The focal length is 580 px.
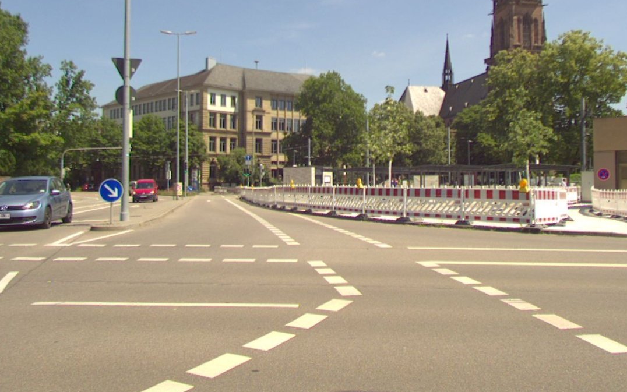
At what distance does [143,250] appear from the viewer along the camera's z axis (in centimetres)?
1083

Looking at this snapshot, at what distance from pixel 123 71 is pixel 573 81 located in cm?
7138

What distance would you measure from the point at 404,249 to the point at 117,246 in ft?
18.3

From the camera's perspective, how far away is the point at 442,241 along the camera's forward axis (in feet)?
41.4

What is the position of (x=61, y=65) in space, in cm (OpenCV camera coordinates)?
(-2897, -1461, 6568)

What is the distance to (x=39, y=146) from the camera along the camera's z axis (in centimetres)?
5963

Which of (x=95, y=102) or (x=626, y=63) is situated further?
(x=626, y=63)

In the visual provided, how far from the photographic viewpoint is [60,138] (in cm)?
6503

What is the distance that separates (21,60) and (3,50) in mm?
2295

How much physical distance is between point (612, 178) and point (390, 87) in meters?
12.3

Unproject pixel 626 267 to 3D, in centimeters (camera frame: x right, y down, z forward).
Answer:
(474, 104, 894)

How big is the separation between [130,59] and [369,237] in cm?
852

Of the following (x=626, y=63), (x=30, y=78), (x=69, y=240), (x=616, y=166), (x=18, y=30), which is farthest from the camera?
(x=18, y=30)

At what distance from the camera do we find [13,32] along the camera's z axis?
221 feet

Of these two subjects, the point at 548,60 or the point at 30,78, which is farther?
the point at 548,60

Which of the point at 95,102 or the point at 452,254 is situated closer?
the point at 452,254

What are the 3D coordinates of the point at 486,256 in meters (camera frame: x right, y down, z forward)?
(2.97, 1.00, 10.12)

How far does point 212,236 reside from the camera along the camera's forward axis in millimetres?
13670

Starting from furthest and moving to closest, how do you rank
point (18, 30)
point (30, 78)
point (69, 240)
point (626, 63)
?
point (18, 30) → point (626, 63) → point (30, 78) → point (69, 240)

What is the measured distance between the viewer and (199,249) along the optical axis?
11048 mm

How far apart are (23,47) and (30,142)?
13.5m

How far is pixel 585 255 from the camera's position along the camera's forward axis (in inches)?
403

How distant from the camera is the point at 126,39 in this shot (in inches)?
637
